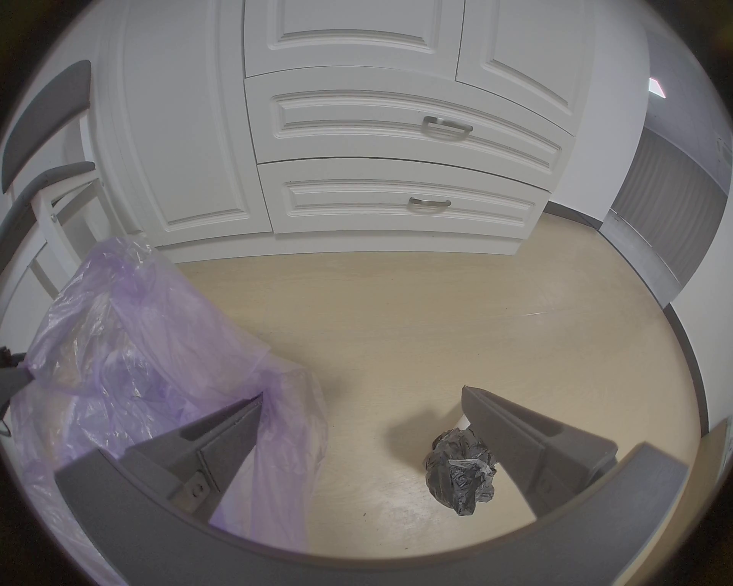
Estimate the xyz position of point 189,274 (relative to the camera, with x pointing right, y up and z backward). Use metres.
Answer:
(-0.558, 0.061, -0.490)

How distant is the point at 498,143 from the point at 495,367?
1.631 ft

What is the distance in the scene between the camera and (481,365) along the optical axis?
354 millimetres

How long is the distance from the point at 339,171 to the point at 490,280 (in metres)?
0.497

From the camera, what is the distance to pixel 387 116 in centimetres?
30.0

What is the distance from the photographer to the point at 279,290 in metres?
0.465

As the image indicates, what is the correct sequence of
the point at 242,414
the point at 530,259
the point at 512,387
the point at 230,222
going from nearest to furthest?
1. the point at 242,414
2. the point at 512,387
3. the point at 230,222
4. the point at 530,259

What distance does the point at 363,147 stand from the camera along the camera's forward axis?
13.63 inches

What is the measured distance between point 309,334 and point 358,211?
1.010 feet

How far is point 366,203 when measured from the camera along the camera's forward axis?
445 mm

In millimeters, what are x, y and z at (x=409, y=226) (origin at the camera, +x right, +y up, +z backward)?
(115, 179, -502)

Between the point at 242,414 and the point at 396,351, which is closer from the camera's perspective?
the point at 242,414

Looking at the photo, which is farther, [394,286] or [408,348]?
[394,286]

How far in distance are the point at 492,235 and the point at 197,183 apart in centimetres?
82.2

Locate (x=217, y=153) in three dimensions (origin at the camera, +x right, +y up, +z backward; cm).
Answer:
(-32.2, 30.3, -30.5)

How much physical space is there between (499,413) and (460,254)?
0.616m

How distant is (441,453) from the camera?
0.532 ft

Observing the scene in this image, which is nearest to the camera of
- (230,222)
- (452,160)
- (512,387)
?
(512,387)

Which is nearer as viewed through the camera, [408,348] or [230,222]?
[408,348]

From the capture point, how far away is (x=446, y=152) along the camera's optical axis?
0.357 metres

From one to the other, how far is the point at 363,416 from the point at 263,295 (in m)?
0.357

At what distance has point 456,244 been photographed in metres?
0.568

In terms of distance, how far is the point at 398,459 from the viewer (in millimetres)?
247
